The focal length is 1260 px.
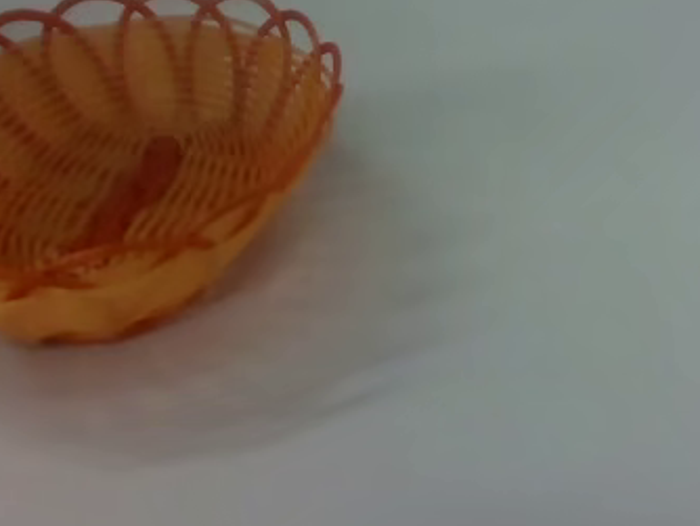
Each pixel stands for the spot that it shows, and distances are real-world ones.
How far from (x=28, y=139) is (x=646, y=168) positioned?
0.728 ft

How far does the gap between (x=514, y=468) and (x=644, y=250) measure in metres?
0.115

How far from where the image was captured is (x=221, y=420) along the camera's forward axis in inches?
13.87

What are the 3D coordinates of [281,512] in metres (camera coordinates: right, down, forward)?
(-0.017, 0.062, 0.324)

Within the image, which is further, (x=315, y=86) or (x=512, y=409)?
(x=315, y=86)

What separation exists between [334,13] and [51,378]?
0.266 meters

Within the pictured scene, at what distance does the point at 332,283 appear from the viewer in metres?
0.404

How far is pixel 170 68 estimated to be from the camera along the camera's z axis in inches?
18.45

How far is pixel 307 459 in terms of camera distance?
0.340 m

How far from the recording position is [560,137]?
0.483 metres

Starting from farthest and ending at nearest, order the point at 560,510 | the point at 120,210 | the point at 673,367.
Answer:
the point at 120,210 > the point at 673,367 > the point at 560,510

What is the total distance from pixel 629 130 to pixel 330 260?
0.146 meters

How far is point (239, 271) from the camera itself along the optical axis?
40.9 cm

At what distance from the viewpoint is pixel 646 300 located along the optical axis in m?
0.397

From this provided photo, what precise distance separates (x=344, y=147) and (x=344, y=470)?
0.170 metres

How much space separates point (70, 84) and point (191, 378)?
14.4cm

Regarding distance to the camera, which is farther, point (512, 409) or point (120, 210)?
point (120, 210)

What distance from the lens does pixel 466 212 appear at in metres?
0.439

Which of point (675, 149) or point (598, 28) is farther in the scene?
point (598, 28)

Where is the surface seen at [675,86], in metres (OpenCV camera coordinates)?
(0.135, -0.073, 0.519)

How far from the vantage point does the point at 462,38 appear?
1.824ft

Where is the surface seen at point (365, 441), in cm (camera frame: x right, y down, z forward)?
(0.4, 4.8, 34.5)

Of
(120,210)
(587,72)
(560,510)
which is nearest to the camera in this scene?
(560,510)
